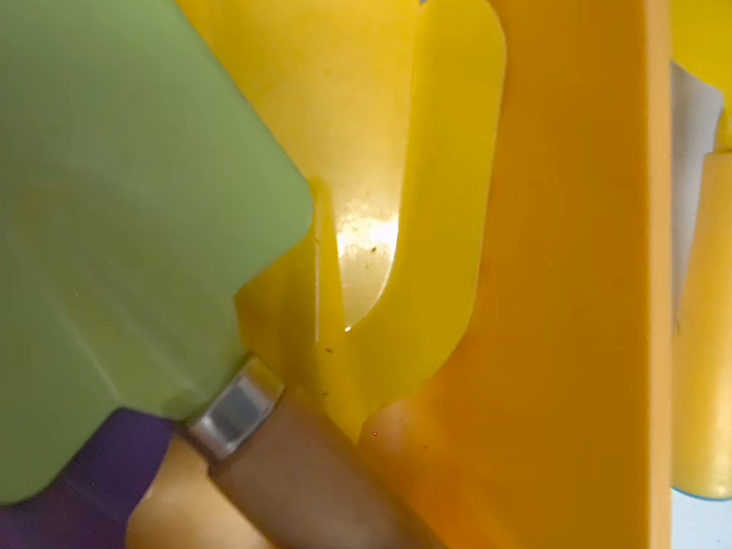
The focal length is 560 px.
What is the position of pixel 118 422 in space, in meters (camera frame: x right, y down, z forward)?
(-0.043, 0.025, 0.098)

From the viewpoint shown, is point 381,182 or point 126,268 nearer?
point 126,268

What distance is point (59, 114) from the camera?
0.284 ft

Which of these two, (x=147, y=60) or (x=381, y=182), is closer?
(x=147, y=60)

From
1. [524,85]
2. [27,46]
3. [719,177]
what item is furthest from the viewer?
[719,177]

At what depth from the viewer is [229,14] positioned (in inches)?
4.01

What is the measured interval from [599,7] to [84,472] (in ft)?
0.366

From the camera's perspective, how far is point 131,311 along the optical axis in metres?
0.091

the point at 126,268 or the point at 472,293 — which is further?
the point at 472,293

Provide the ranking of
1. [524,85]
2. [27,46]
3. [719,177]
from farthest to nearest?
[719,177]
[524,85]
[27,46]

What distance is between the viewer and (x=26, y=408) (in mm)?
89

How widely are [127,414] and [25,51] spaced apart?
0.056 meters

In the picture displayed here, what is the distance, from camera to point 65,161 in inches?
3.45

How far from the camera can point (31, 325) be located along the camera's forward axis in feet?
0.289

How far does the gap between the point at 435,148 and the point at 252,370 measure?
0.056m

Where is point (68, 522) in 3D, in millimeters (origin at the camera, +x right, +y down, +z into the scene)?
(-50, 39, 94)

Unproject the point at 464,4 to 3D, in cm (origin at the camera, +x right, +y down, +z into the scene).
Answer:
(1.9, -4.9, 11.0)

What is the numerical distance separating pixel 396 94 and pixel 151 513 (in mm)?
97

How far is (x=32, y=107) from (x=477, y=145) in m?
0.078

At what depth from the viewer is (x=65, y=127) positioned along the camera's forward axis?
0.087 m

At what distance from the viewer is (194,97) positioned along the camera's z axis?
0.092 metres

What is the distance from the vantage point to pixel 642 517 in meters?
0.086
